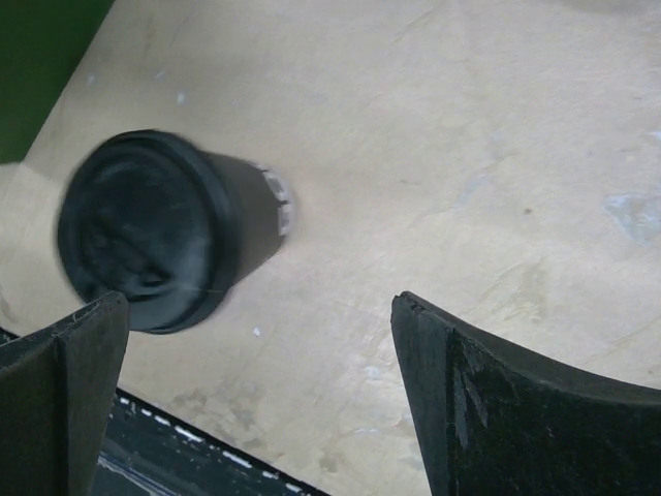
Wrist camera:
> How far from the tips of my gripper is the black cup, in inches? Tell me briefly.
2.2 inches in a straight line.
